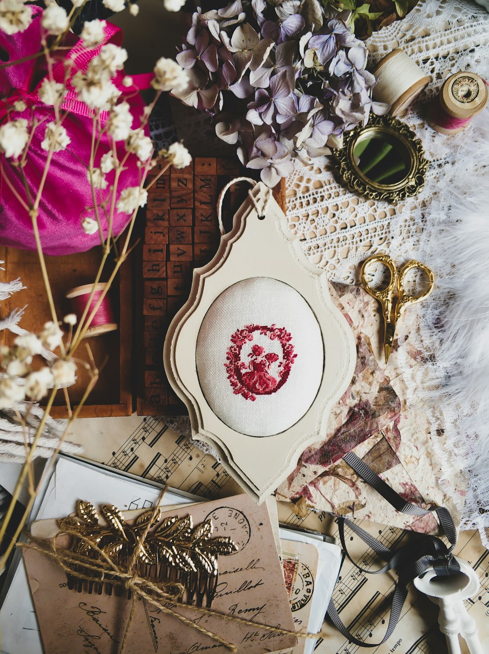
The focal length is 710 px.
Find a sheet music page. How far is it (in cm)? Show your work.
Position in the image: (153, 453)
Edges: (73, 424), (242, 490)
Apparent span = sqrt((242 - 73)^2 + (490 - 424)^2) = 181 px
Real span ≈ 12.7 cm
Depth = focal length * real span / apparent span = 710 * 12.7 / 181 = 49.8 cm
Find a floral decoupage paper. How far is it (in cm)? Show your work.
Position in the image: (375, 434)
Edges: (361, 288), (379, 522)
Apparent span = sqrt((379 - 361)^2 + (522 - 288)^2) = 235 px
Real span ≈ 16.1 cm
Depth = focal length * real span / apparent span = 710 * 16.1 / 235 = 48.6 cm
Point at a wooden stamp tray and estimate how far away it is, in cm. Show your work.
Position in the image: (178, 259)
Edges: (137, 412), (208, 157)
Apparent span = sqrt((208 - 137)^2 + (412 - 157)^2) = 265 px
Real span ≈ 16.8 cm
Depth = focal length * real span / apparent span = 710 * 16.8 / 265 = 45.0 cm
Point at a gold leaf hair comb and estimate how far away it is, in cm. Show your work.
Position in the image: (151, 546)
Edges: (60, 531), (233, 552)
Apparent span = sqrt((233 - 60)^2 + (552 - 531)^2) = 174 px
Real span ≈ 11.4 cm
Depth = focal length * real span / apparent span = 710 * 11.4 / 174 = 46.5 cm
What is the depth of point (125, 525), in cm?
47.0
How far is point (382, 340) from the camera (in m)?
0.49
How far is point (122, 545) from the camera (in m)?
0.47
